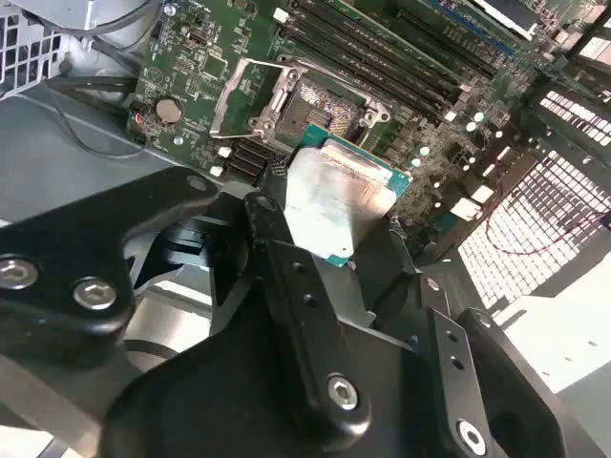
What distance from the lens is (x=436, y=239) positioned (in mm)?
366

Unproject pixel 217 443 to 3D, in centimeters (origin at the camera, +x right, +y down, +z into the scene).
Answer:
(-1.2, 3.1, 5.4)

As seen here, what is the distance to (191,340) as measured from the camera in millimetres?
408

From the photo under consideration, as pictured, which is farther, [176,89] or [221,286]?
[176,89]

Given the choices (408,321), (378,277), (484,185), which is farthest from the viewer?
(484,185)

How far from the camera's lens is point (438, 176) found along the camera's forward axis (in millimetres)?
344

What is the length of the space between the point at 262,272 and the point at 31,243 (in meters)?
0.044

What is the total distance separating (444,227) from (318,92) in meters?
0.178

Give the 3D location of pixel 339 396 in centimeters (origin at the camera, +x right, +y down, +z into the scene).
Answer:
(0.6, 2.7, 6.1)

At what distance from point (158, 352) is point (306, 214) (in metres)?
0.304

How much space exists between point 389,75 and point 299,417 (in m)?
0.285

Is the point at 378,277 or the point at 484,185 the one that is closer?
the point at 378,277

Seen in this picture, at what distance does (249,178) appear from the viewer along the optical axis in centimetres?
34.9

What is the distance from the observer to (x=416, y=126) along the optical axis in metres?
0.318

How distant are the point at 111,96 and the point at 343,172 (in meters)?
0.274

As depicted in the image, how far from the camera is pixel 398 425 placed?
0.068m

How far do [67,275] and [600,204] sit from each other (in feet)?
0.946

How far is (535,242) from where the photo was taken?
271mm

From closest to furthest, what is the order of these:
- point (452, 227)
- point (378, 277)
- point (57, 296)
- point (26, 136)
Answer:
point (57, 296) → point (378, 277) → point (26, 136) → point (452, 227)

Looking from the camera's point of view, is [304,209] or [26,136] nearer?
[304,209]

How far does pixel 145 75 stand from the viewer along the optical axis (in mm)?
300

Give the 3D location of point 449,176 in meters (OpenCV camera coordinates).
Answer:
(0.132, -0.047, 0.344)

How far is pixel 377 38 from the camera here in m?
0.277
